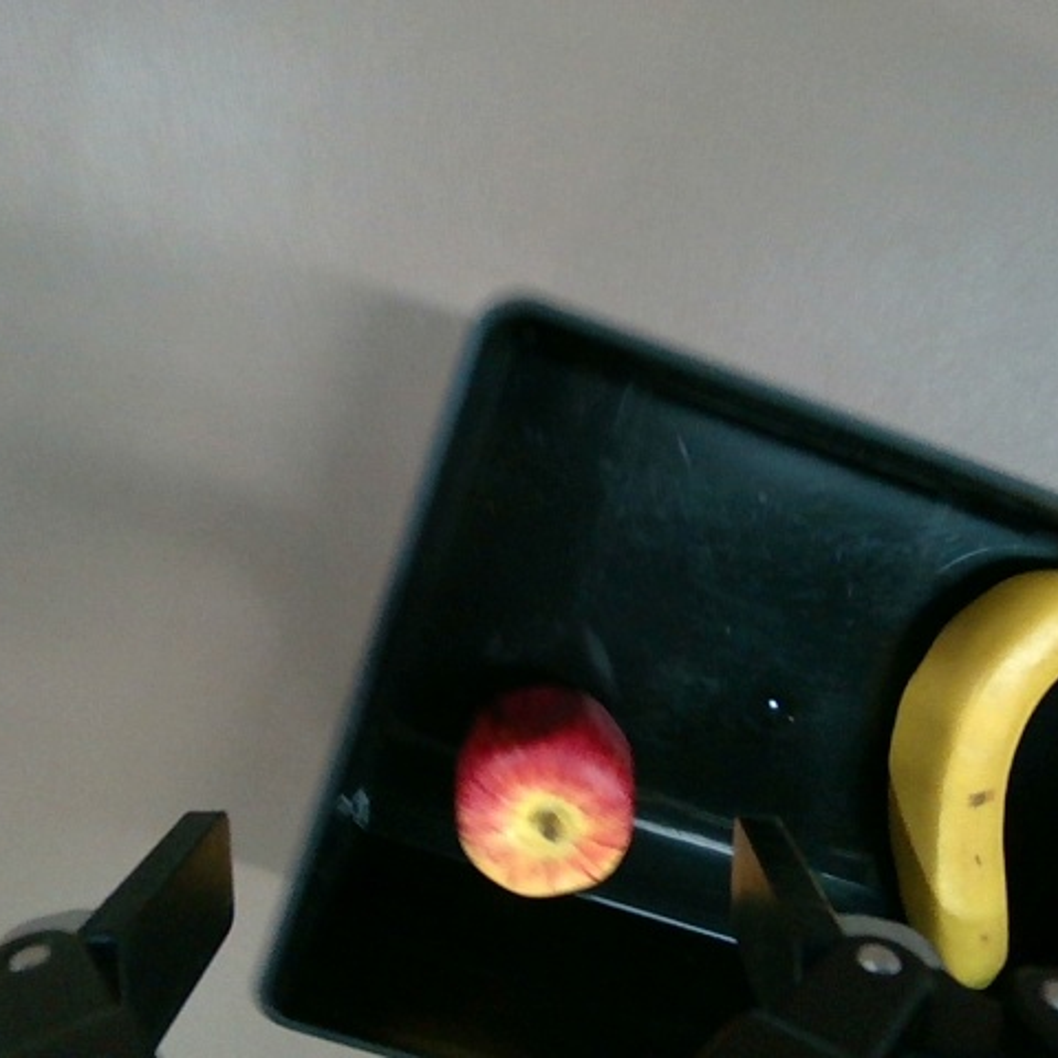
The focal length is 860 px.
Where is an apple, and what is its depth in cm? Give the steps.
Location: (545, 790)
Edges: (545, 686), (545, 895)
Span in pixels = 895 − 686 = 209 px
Physical span ≈ 7.3 cm
Distance from the camera = focal length × physical span / span in pixels = 860 × 7.3 / 209 = 30.0 cm
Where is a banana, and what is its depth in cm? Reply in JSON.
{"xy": [973, 763], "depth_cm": 31.4}
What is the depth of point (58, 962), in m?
0.104
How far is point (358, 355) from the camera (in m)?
0.321
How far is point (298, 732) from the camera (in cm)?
35.9
